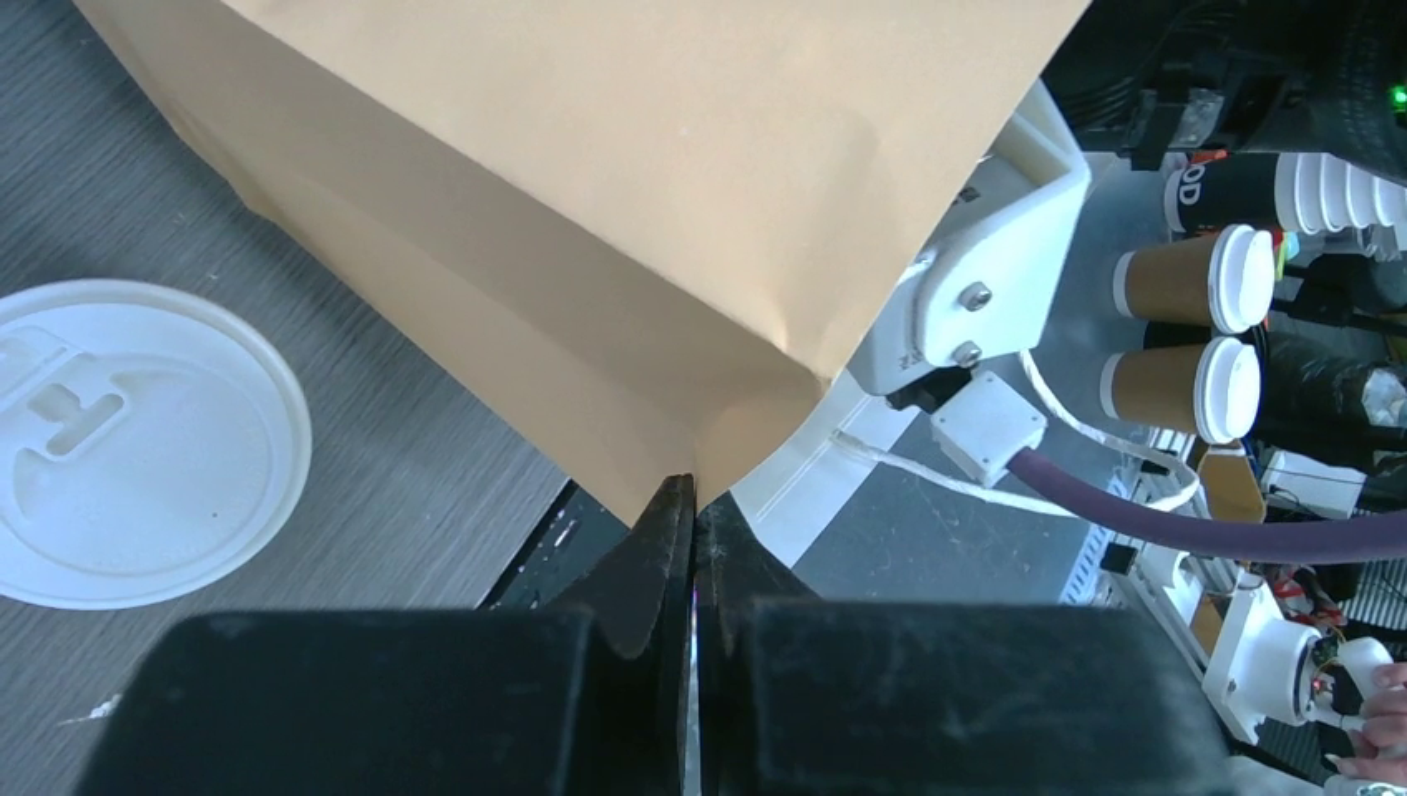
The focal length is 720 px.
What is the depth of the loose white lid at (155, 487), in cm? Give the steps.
Actual size ~ 8.7 cm
Edge pixels: (155, 286), (155, 602)
Size in pixels = 602 - 286 = 316 px
Depth = focal length * actual size / size in pixels = 720 * 8.7 / 316 = 19.8 cm
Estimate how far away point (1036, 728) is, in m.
0.031
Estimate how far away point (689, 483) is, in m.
0.135
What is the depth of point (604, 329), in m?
0.127
